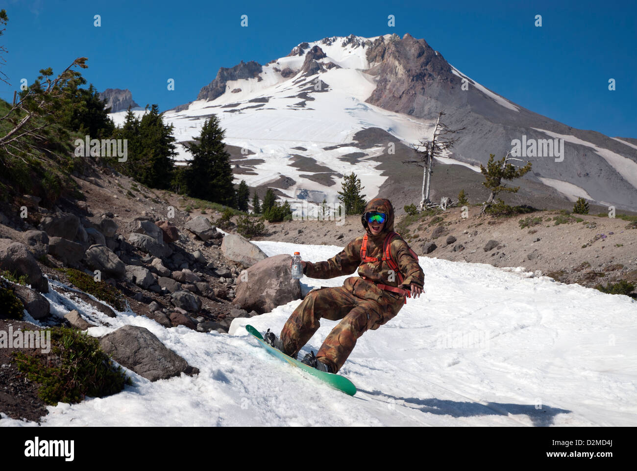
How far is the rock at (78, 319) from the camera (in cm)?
563.3
